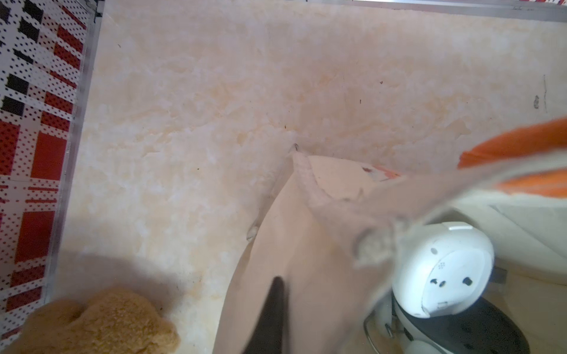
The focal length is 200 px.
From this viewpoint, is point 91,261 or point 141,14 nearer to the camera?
point 91,261

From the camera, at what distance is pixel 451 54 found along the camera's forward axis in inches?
13.42

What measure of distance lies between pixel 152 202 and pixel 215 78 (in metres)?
0.205

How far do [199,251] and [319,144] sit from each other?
9.18 inches

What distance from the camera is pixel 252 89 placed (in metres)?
0.324

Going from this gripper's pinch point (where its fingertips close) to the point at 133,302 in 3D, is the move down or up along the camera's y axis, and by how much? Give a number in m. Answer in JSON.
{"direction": "down", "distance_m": 0.095}

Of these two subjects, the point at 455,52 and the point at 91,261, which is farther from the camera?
the point at 455,52

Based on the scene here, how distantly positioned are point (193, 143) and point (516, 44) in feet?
1.882

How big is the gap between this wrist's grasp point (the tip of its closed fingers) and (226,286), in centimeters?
22.9

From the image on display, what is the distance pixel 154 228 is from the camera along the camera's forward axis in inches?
11.49

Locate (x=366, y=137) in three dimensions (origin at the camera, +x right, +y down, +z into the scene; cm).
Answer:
(12.7, -5.6, 31.8)

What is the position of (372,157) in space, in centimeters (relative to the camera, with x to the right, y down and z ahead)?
(13.6, -2.6, 31.5)

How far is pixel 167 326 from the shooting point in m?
0.230

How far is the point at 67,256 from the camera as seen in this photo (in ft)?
0.934

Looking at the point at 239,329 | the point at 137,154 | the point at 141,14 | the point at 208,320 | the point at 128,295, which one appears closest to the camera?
the point at 239,329

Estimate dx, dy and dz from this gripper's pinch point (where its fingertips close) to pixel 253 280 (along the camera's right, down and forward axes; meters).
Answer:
(-0.018, 0.004, 0.014)

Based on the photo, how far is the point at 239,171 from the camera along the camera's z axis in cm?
30.6

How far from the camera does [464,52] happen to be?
13.48 inches

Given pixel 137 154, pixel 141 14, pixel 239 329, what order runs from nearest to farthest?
1. pixel 239 329
2. pixel 137 154
3. pixel 141 14

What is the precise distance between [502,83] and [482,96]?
4.5 cm

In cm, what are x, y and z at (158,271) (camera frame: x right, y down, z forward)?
(-18.3, 12.9, 28.4)

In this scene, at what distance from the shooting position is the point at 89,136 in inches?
12.12

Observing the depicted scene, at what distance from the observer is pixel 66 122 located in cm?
34.7

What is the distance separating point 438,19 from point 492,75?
128 mm

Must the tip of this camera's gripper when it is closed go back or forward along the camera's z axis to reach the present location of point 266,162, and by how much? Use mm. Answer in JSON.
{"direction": "forward", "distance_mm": 213}

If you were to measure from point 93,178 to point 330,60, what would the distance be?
1.347ft

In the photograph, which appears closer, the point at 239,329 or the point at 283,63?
the point at 239,329
